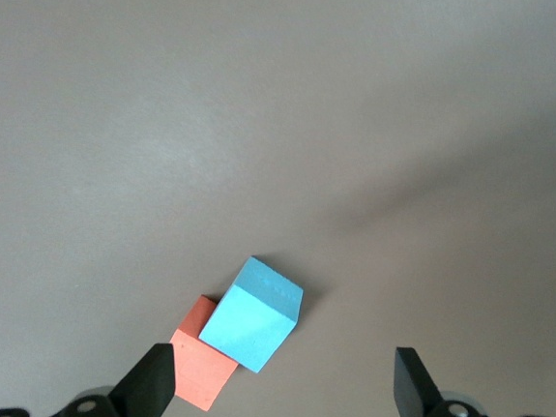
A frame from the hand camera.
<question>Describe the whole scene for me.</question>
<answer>A light blue block and a reddish-orange block sit together on a plain grey-beige surface, near the bottom of the view. The black fingers of a gripper come in from the lower edge on either side, and a soft shadow falls across the right of the otherwise empty surface.</answer>
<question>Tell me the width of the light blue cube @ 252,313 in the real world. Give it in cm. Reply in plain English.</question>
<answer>Looks like 6.1 cm.</answer>
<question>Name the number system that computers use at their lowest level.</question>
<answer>Binary</answer>
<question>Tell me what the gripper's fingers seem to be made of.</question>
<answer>They look like they're made of black plastic or coated metal.</answer>
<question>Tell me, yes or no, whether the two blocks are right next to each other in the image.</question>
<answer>Yes, they are.</answer>
